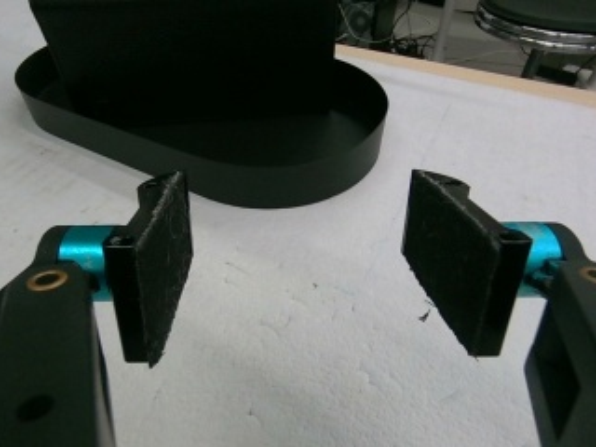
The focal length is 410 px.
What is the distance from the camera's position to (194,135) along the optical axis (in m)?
0.287

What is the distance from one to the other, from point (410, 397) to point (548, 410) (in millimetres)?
90

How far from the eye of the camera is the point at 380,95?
27.0 centimetres

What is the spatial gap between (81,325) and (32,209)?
210 mm

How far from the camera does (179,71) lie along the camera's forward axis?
0.269 meters

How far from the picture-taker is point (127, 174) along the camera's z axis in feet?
0.826

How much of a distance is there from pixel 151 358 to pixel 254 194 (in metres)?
0.148

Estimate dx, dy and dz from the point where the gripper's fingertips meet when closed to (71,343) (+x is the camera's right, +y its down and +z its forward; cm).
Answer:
(-3.2, 1.1, -5.7)

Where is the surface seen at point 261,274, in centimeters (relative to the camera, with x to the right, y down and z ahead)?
(-1.8, 2.5, 19.6)

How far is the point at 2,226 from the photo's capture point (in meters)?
0.216

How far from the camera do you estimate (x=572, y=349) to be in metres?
0.065

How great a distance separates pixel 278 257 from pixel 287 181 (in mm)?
42

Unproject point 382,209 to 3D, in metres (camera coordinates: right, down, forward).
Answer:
(0.047, -0.008, 0.233)

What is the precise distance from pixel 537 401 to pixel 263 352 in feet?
0.358

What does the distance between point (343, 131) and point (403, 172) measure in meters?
0.058

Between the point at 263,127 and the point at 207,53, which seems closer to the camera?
the point at 207,53

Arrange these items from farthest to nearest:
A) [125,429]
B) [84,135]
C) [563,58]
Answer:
1. [563,58]
2. [84,135]
3. [125,429]

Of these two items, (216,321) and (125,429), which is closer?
(125,429)

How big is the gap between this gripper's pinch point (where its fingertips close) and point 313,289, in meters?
0.083

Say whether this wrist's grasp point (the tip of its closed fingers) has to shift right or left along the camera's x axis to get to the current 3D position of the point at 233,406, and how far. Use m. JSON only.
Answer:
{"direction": "left", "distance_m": 0.024}

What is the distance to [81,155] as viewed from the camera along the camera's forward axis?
0.266 m

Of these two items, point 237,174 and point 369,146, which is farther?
point 369,146

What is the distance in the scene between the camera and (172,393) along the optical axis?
15.3 centimetres

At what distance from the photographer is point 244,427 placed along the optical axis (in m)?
0.146

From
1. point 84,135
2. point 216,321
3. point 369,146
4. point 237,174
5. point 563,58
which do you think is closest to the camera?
point 216,321

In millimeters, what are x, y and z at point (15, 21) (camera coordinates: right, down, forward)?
(-348, -250, 470)

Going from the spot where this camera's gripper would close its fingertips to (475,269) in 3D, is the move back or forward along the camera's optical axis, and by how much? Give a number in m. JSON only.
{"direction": "back", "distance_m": 0.030}
